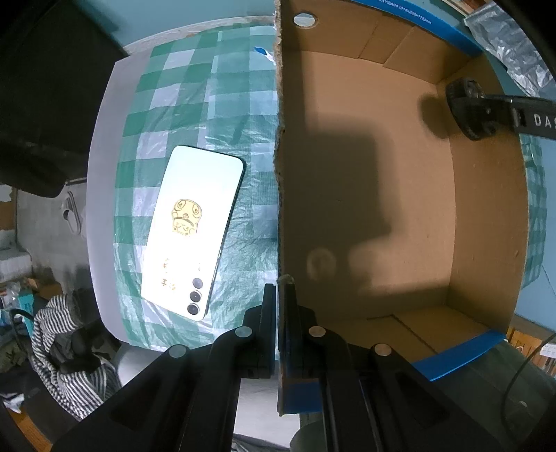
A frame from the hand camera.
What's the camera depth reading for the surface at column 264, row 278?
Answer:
About 18.9 centimeters.
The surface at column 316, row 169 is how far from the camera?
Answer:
About 18.0 centimeters.
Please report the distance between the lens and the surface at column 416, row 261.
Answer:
About 19.0 centimeters.
